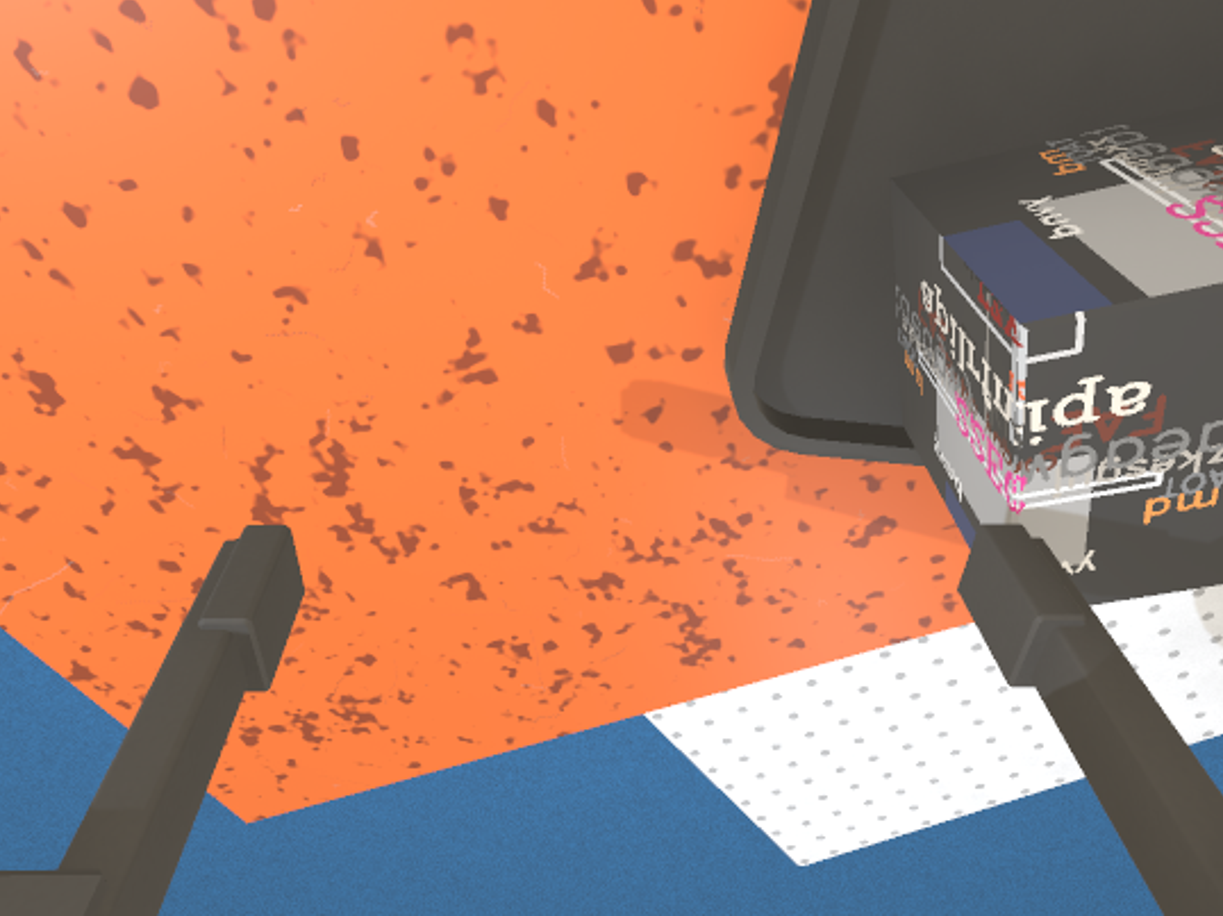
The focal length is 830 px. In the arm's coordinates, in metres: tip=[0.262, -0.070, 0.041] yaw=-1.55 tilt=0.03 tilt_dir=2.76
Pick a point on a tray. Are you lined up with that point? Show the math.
Tray: pixel (996, 62)
Spot straight below the gripper: (618, 335)
Offset right in the picture ≈ 0.063 m
Offset up in the picture ≈ 0.058 m
Picture right, in the arm's axes = (cos(yaw), sin(yaw)) = (cos(-1.55), sin(-1.55)) = (0.021, -1.000)
Picture up, in the arm's axes = (-sin(yaw), cos(yaw)) = (1.000, 0.021)
Move = offset right · picture right + offset up · picture up = 0.063 · (0.021, -1.000) + 0.058 · (1.000, 0.021) = (0.059, -0.062) m
New position = tip + move = (0.262, -0.070) + (0.059, -0.062) = (0.321, -0.132) m
Length of the move = √(0.059² + (-0.062)²) = 0.086 m
Lined up (within 0.02 m)? 0.086 ≥ 0.02, so no
